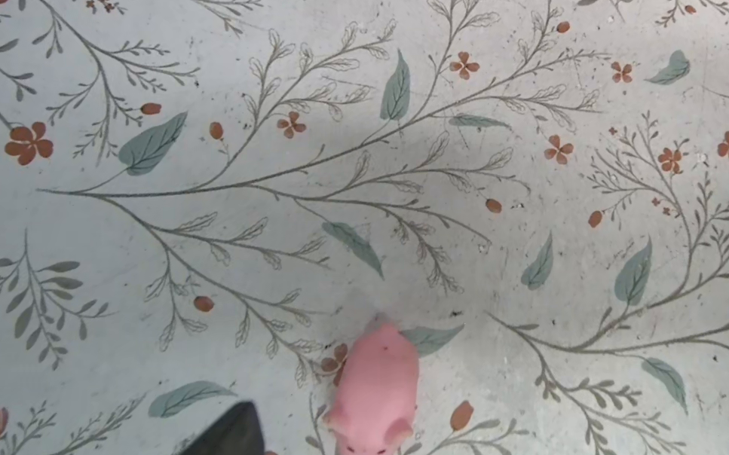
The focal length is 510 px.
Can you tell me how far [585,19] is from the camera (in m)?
0.241

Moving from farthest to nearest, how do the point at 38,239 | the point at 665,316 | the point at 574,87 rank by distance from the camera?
1. the point at 38,239
2. the point at 574,87
3. the point at 665,316

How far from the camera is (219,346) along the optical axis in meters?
0.242

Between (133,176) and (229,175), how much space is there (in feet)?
0.130

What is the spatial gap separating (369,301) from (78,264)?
0.394 ft

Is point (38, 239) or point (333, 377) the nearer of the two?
point (333, 377)

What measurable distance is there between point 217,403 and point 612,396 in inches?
6.45

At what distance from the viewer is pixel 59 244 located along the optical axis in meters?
0.258

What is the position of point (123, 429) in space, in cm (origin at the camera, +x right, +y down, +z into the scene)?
(-8.7, 7.0, 24.2)

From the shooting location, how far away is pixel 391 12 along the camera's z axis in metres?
0.255

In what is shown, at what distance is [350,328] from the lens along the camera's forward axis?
23.6 centimetres

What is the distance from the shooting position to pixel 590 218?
227 millimetres

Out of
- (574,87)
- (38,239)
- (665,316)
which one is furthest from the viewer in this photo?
(38,239)

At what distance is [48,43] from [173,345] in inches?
5.74

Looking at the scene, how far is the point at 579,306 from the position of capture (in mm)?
222

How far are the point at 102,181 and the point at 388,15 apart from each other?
145mm

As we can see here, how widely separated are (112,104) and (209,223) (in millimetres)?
70

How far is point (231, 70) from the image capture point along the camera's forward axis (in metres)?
0.261

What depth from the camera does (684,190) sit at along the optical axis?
221mm

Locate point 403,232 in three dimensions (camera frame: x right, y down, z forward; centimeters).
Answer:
(1.9, 0.1, 23.8)

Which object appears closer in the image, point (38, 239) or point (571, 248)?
point (571, 248)

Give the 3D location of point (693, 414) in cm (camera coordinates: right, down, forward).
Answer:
(14.4, 7.9, 20.9)

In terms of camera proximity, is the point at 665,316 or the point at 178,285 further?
the point at 178,285
